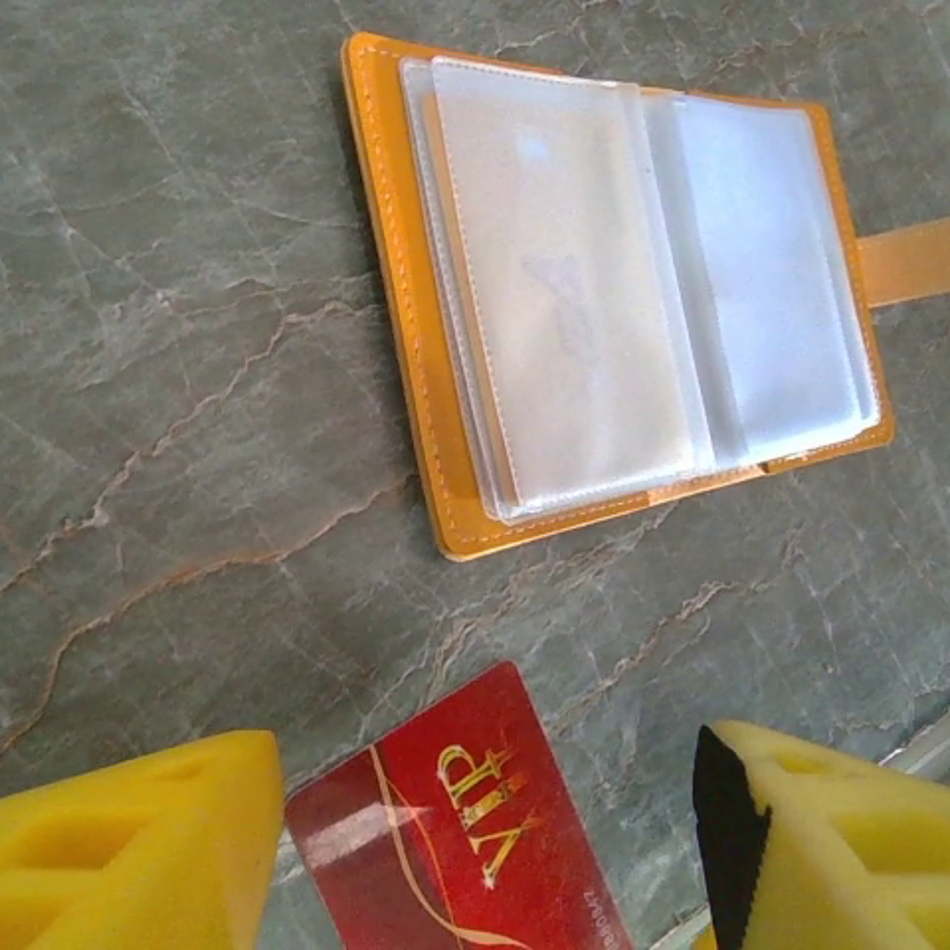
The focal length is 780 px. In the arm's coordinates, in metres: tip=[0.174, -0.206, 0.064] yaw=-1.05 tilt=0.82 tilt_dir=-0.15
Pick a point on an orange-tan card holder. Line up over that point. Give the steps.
Orange-tan card holder: pixel (408, 319)
Spot straight below the gripper: (317, 712)
Gap right in the image ≈ 0.013 m
Gap up in the image ≈ 0.072 m
Image right, in the arm's axes = (cos(yaw), sin(yaw)) = (cos(-1.05), sin(-1.05)) = (0.498, -0.867)
Image up, in the arm's axes = (-sin(yaw), cos(yaw)) = (0.867, 0.498)
Move = gap right * image right + gap up * image up = 0.013 * (0.498, -0.867) + 0.072 * (0.867, 0.498) = (0.069, 0.025) m
Target = tip + move = (0.174, -0.206) + (0.069, 0.025) = (0.243, -0.181) m
Distance to move = sqrt(0.069^2 + 0.025^2) = 0.073 m
Lined up before moving (within 0.02 m)? 0.073 >= 0.02, so no
